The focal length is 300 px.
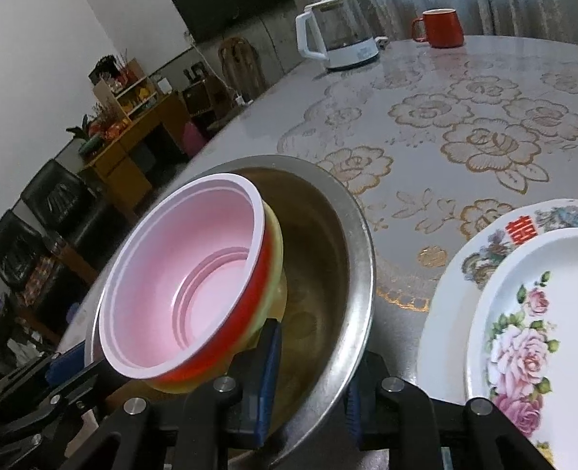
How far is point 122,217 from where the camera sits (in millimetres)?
2303

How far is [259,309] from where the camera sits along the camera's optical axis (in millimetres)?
112

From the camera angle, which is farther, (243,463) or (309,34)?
(309,34)

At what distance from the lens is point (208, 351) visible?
0.333ft

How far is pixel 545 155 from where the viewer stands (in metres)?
0.201

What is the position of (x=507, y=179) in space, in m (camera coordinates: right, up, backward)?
(0.190, 0.052, -0.206)

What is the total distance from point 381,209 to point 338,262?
0.141 m

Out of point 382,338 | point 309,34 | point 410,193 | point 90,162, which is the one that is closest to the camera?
point 382,338

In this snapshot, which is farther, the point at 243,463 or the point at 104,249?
the point at 104,249

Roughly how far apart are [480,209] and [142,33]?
3231 millimetres

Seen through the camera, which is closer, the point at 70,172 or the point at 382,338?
the point at 382,338

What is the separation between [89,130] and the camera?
2.212 metres

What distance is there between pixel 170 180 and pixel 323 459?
303.4 cm

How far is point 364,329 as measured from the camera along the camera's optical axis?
90 mm

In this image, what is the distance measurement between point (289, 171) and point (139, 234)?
101 millimetres

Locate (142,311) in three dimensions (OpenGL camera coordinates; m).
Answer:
(-0.090, -0.045, -0.161)

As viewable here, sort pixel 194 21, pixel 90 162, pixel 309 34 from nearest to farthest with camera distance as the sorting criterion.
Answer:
pixel 309 34, pixel 194 21, pixel 90 162

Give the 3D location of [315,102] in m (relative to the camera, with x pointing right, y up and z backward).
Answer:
(0.044, 0.232, -0.482)

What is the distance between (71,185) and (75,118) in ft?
2.389

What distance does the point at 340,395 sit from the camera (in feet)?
0.263

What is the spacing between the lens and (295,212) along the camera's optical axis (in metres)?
0.154

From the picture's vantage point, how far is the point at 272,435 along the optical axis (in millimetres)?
82

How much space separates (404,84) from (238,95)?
2053 mm
